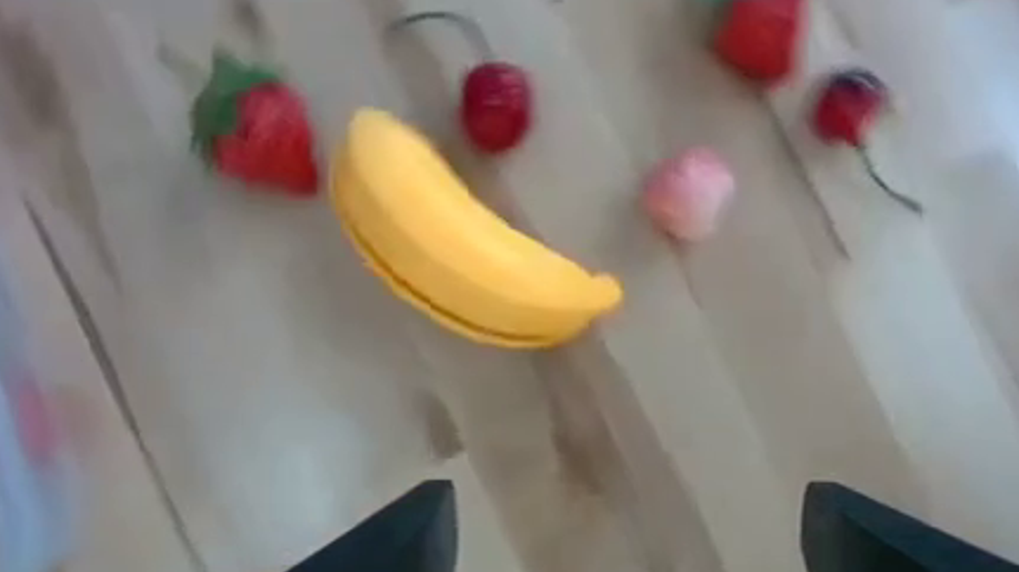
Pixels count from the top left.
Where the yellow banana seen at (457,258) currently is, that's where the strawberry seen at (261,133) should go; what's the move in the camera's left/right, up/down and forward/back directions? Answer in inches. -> 2.1 inches to the right, 1.4 inches down, 0.1 inches forward
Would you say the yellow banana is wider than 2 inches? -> no
